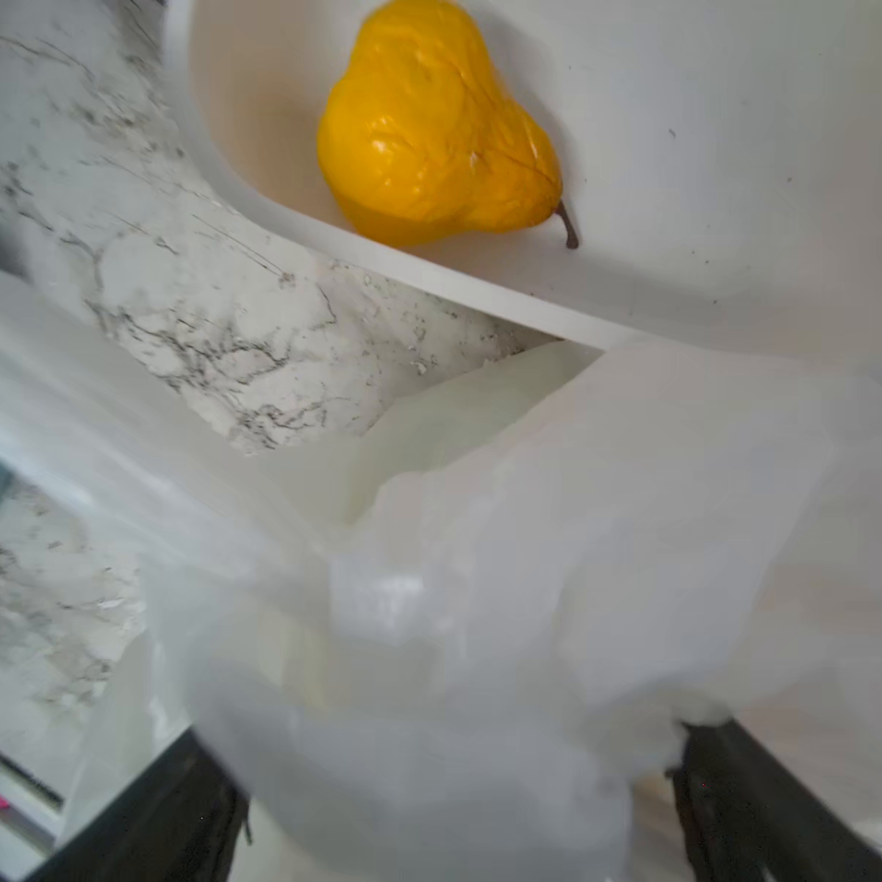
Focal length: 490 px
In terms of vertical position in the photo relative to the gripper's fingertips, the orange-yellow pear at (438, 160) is further up.
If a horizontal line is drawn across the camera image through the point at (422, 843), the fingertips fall above it.
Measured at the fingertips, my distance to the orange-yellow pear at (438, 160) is 14.3cm.
